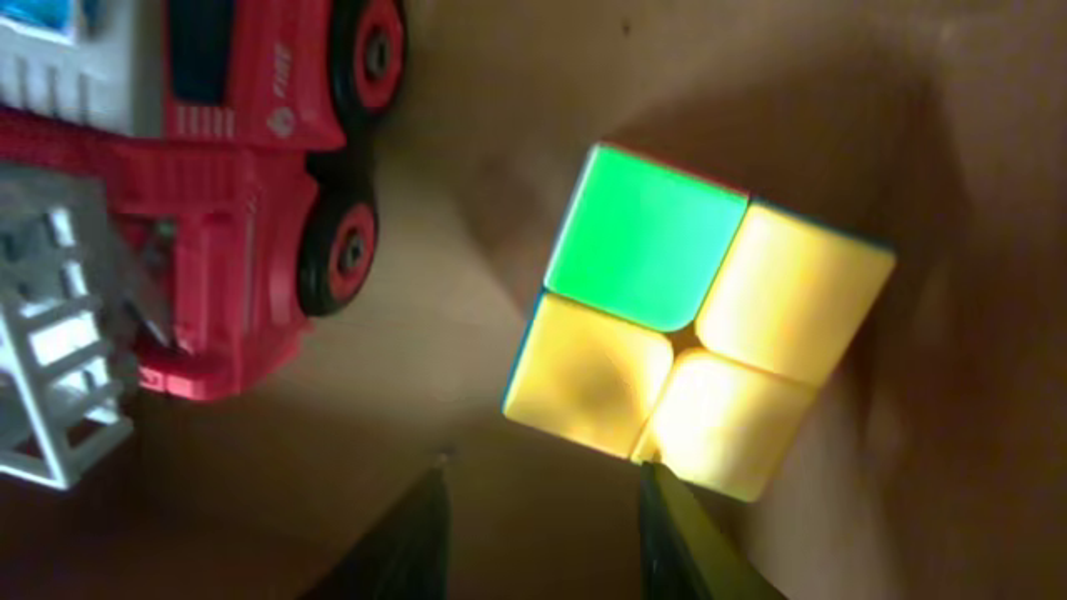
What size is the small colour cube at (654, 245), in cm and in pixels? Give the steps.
Real size ≈ 2.6 cm
Edge pixels: (568, 214), (717, 269)
Size in the image = √((717 − 568)² + (269 − 214)²) = 159 px
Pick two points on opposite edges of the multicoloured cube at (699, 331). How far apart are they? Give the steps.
Real size ≈ 5.2 cm
Edge pixels: (546, 276), (827, 377)
Size in the image = √((827 − 546)² + (377 − 276)²) = 299 px
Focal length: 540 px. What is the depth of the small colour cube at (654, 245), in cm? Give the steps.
Depth = focal length × real size / size in the image = 540 × 2.6 / 159 = 8.8 cm
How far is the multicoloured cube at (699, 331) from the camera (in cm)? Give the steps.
Depth = focal length × real size / size in the image = 540 × 5.2 / 299 = 9.4 cm
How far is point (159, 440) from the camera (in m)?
0.17
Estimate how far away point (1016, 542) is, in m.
0.08
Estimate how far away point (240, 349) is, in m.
0.10
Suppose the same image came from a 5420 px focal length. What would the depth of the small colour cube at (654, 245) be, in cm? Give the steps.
Depth = focal length × real size / size in the image = 5420 × 2.6 / 159 = 88.6 cm
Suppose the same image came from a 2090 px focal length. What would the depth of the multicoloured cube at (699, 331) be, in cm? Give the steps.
Depth = focal length × real size / size in the image = 2090 × 5.2 / 299 = 36.3 cm
